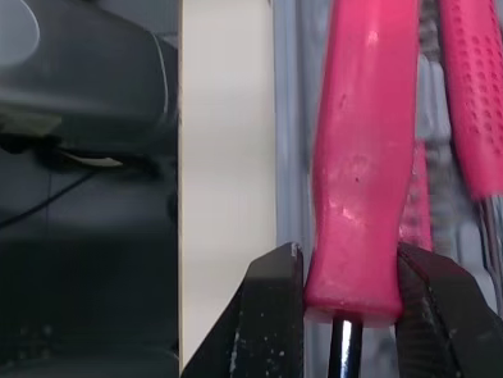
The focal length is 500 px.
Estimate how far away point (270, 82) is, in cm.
19.3
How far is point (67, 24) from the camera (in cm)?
30.9
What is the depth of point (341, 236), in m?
0.092
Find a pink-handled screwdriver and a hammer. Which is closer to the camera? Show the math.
Pink-handled screwdriver: at (357, 150), depth ≈ 9.7 cm
Hammer: at (474, 76), depth ≈ 16.9 cm
Depths: 9.7 < 16.9
Answer: pink-handled screwdriver
